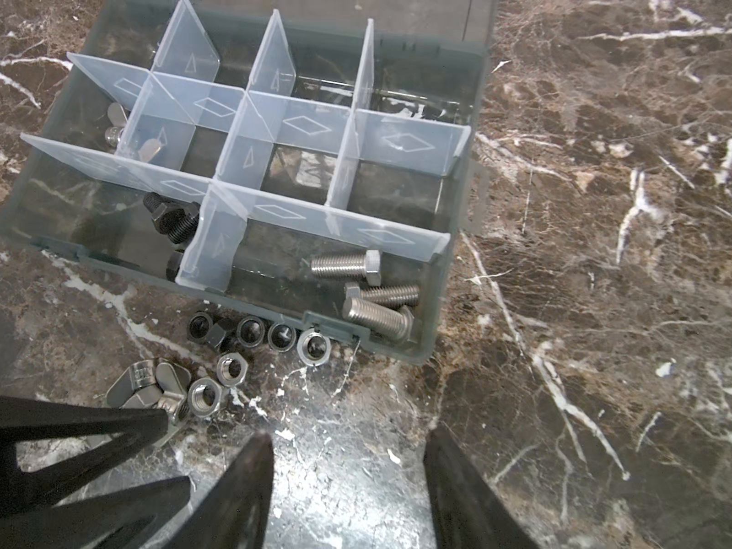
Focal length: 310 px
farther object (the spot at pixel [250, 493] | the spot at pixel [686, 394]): The spot at pixel [686, 394].
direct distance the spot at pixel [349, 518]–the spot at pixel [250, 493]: 156mm.
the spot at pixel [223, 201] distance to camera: 197mm.
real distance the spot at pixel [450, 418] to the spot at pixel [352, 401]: 65mm.
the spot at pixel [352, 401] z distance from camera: 210mm.
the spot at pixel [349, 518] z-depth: 197mm.
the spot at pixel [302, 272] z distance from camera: 229mm.
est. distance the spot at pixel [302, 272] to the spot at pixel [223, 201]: 70mm.
